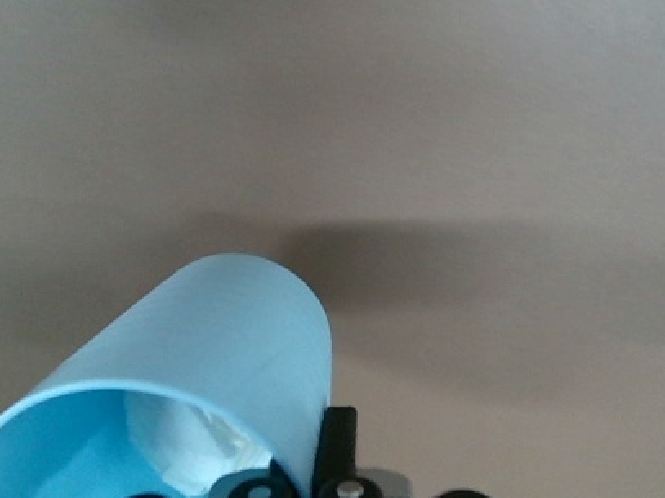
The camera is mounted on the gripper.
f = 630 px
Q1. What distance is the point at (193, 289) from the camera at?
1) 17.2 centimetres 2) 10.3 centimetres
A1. 1) 17.2 centimetres

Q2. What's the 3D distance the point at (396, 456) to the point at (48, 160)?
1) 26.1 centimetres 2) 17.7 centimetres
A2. 2) 17.7 centimetres

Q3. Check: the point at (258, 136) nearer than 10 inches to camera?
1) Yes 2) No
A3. 1) Yes

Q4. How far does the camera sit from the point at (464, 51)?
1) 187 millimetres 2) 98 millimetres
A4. 1) 187 millimetres

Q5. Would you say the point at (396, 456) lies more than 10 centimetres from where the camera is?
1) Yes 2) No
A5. 1) Yes

